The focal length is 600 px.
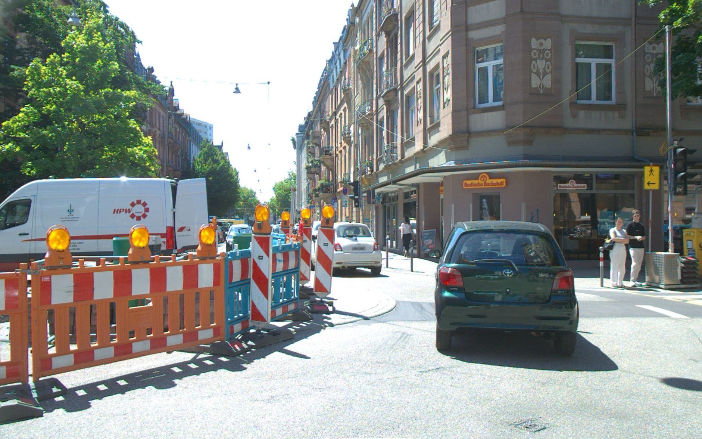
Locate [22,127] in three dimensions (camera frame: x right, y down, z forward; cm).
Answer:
(-1512, -404, 2787)

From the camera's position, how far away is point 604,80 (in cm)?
2003

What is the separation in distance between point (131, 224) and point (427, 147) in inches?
528

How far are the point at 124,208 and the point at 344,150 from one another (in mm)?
43230

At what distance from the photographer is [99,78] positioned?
24420 mm

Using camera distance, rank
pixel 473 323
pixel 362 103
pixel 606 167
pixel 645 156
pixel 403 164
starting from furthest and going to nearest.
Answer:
pixel 362 103
pixel 403 164
pixel 645 156
pixel 606 167
pixel 473 323

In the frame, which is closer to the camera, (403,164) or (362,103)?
(403,164)

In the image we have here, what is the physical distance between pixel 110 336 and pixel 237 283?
1930 millimetres

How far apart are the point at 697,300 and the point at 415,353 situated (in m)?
7.74

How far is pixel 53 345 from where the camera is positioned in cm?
736

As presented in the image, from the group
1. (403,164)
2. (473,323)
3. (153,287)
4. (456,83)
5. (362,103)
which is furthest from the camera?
(362,103)

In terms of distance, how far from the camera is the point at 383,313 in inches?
381

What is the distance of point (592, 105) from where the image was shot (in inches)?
774

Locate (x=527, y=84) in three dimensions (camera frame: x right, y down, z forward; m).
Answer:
(5.73, -4.16, 19.44)

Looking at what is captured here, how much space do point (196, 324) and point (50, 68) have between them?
18.1 m

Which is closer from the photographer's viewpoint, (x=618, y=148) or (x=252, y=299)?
(x=252, y=299)

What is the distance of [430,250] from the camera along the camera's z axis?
2432cm

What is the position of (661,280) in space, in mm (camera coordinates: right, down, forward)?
(7758, 1442, 15033)

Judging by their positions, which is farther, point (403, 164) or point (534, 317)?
point (403, 164)

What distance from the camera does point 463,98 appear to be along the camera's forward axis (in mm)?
20808

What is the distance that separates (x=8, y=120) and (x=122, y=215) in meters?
19.4

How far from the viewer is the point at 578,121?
19.7m

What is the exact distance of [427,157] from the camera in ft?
84.9
